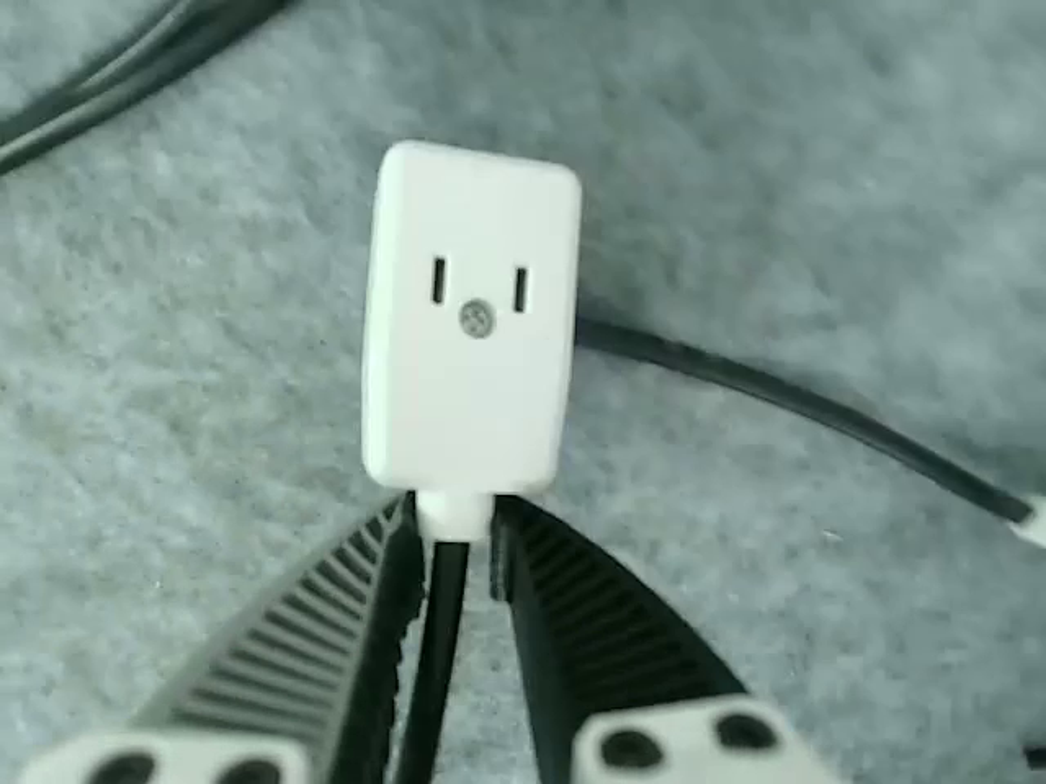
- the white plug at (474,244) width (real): 0.03 m
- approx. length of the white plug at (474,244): 0.06 m
